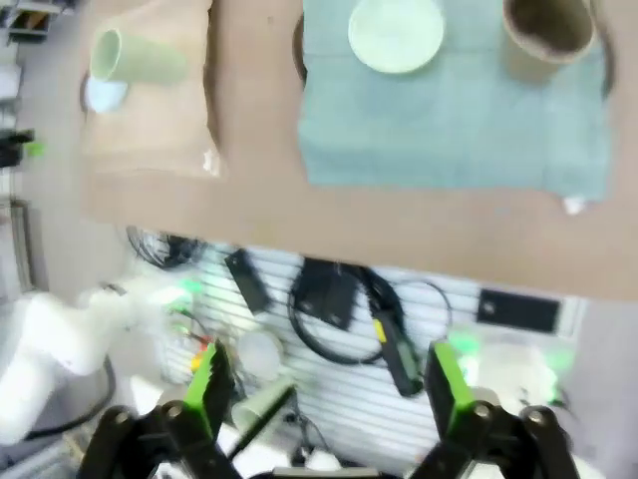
How distant is the spot at pixel (288,211) from the spot at pixel (511,246), in inches?
Answer: 12.6 in
The spot at pixel (288,211) and the spot at pixel (505,187): which of them is farther from the lens?
Answer: the spot at pixel (288,211)
Estimate depth: the spot at pixel (215,279). (Unit: inches)
Answer: 32.4 in
